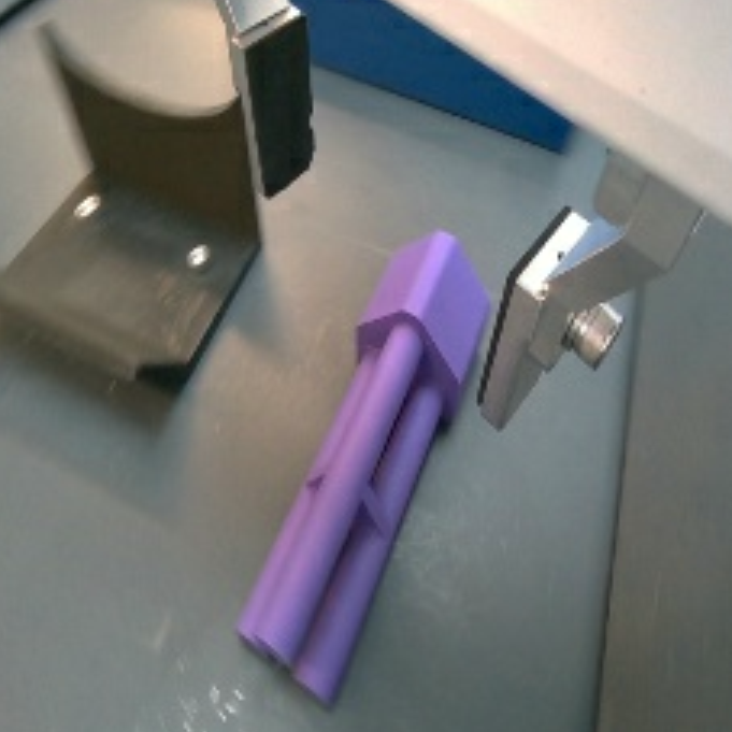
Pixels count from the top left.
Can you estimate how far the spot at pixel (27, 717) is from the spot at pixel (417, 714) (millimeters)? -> 144mm
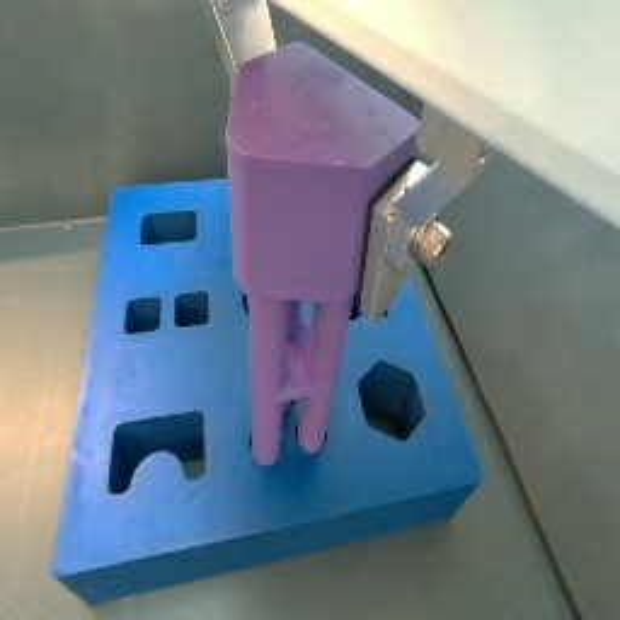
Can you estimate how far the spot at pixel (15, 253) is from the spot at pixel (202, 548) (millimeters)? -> 290mm
